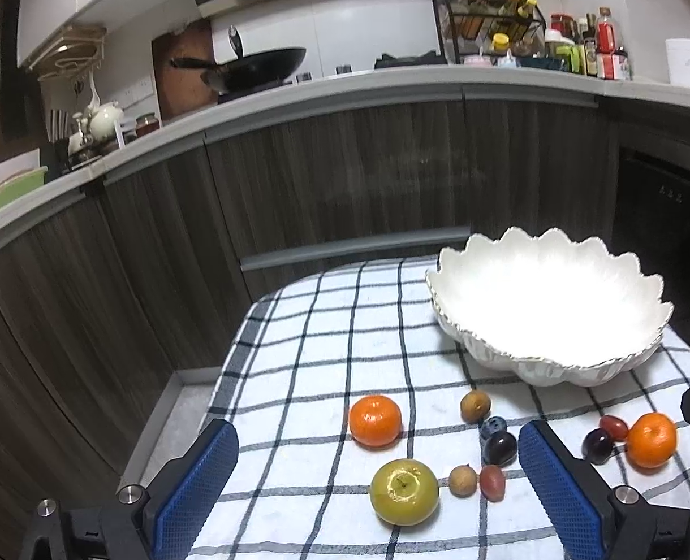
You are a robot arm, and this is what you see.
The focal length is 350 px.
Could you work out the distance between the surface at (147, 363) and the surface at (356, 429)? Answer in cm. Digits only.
92.1
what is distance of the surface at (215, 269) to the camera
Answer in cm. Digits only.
87.8
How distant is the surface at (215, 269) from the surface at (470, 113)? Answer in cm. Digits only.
72.5
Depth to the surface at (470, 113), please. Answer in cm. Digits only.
66.5
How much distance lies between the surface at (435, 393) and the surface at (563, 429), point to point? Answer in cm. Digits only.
12.5
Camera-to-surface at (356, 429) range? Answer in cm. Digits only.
25.8
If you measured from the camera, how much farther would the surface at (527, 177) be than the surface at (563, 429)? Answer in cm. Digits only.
48.7
